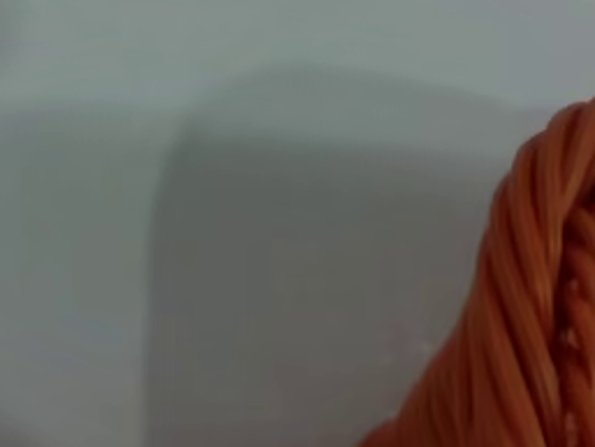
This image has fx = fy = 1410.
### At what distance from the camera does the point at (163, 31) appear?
Approximately 27.9 cm.

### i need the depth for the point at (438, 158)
Approximately 29.4 cm.

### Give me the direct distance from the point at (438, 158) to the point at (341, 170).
Approximately 2.2 cm.

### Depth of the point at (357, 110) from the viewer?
Approximately 29.0 cm.

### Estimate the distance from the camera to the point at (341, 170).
Approximately 28.5 cm.

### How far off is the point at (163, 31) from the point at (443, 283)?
Approximately 7.5 cm.

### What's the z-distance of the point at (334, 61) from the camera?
Approximately 29.2 cm.

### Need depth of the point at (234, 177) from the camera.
Approximately 27.6 cm.

